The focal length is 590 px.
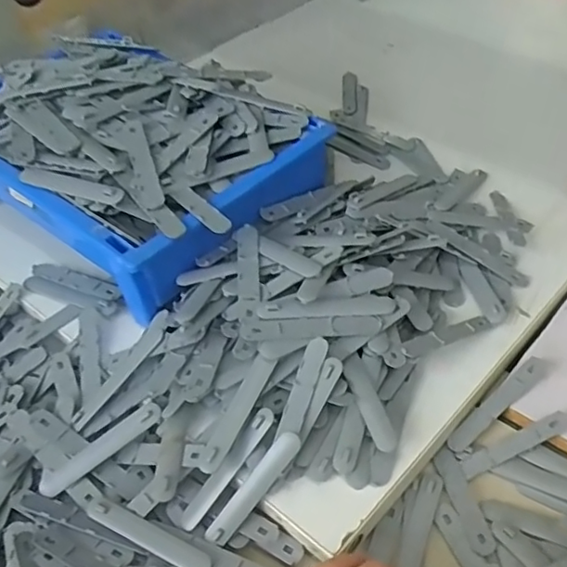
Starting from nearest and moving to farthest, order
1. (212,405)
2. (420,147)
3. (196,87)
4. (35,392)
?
(212,405), (35,392), (196,87), (420,147)

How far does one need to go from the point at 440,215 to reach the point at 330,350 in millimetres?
188

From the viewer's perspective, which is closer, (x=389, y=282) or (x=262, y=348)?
(x=262, y=348)

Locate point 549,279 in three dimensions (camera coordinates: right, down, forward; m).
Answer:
(0.221, -0.003, 0.477)

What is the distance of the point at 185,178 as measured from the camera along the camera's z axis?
45.0 cm

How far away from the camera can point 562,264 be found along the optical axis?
487 millimetres

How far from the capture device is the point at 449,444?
1.328ft

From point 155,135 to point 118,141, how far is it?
30 mm

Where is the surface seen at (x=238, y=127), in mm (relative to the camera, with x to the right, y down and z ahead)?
(-33, -121, 494)

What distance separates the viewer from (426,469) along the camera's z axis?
39.9 cm

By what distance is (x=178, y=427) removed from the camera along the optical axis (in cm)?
40.1

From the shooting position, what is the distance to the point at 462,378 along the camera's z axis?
1.350 feet

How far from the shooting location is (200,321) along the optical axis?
16.44 inches

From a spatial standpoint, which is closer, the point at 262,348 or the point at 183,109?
the point at 262,348

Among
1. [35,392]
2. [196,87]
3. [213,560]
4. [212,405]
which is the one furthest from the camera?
[196,87]

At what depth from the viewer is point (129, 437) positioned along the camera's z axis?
40.9 centimetres

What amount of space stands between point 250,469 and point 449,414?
0.141 metres

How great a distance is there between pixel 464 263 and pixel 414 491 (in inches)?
7.78

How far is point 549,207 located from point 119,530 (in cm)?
44.6

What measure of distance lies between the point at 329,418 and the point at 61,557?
7.42 inches

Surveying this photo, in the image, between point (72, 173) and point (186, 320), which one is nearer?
point (186, 320)

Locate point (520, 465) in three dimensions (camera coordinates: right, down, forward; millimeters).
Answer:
(166, 127, 390)

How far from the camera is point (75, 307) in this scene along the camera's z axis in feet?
1.621
